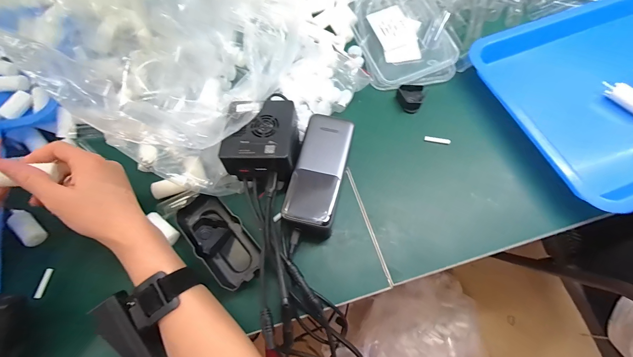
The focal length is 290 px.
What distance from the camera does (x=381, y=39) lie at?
16.47 inches

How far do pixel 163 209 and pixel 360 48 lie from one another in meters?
0.344

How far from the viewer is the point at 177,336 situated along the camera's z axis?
0.242m

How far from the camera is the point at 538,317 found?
0.885 meters

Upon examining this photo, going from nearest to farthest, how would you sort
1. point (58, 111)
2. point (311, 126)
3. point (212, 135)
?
1. point (212, 135)
2. point (311, 126)
3. point (58, 111)

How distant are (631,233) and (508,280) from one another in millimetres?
448

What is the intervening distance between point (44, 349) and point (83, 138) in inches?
9.71

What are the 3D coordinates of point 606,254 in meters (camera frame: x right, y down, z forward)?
(0.578, 0.151, 0.571)

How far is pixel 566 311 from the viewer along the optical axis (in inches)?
32.91

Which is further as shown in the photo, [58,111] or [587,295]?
[587,295]

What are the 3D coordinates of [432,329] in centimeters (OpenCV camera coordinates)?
(32.0, 41.4, 78.8)

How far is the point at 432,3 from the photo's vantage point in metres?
0.424

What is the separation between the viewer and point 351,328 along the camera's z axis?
0.757 m

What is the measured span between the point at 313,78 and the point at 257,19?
3.99 inches

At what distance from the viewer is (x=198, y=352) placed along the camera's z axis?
9.48 inches

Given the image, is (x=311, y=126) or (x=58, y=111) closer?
(x=311, y=126)

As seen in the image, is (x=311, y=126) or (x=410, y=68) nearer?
(x=311, y=126)

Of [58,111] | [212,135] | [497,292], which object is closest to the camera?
[212,135]

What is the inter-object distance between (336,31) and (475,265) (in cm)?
94.9

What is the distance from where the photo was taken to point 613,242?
0.575m

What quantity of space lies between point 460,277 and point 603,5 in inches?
34.34

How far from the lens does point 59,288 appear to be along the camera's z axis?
1.033 feet

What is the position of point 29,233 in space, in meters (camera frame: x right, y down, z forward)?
(-0.325, 0.062, 0.323)
